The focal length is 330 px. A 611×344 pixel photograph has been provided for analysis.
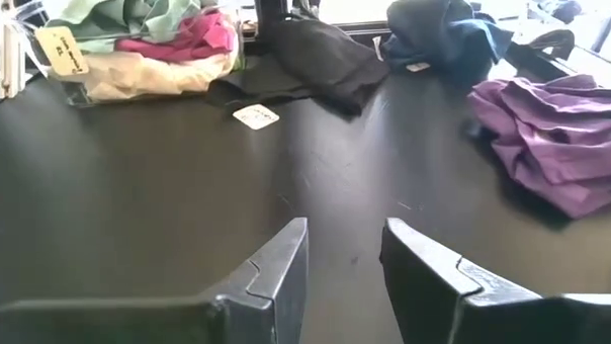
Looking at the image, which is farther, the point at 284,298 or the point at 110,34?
the point at 110,34

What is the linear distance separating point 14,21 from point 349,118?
49.5 centimetres

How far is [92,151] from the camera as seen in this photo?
347 millimetres

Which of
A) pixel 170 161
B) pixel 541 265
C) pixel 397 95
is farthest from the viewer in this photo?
pixel 397 95

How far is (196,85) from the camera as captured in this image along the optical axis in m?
0.420

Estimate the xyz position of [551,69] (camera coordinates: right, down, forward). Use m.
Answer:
(0.323, -0.135, 0.418)

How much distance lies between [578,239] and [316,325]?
197 mm

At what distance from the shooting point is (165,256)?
0.776ft

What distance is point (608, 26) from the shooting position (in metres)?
2.423

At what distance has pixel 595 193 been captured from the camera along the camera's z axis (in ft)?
0.789

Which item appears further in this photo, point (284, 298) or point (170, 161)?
point (170, 161)

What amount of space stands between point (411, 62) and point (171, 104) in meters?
0.331

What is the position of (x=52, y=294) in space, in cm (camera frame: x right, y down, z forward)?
(-16.5, 8.0, 21.7)

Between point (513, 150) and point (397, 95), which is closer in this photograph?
point (513, 150)

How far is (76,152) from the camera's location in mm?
347

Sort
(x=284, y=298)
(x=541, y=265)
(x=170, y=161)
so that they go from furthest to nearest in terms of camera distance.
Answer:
(x=170, y=161), (x=541, y=265), (x=284, y=298)

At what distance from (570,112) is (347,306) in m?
0.248

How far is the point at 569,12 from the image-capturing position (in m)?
2.671

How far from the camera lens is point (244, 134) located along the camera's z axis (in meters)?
0.359

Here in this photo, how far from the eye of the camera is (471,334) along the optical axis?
5.4 centimetres

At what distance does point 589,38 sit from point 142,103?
3388 mm

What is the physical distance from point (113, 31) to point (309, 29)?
0.790 ft

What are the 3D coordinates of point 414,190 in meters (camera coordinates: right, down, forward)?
(0.092, 0.016, 0.275)
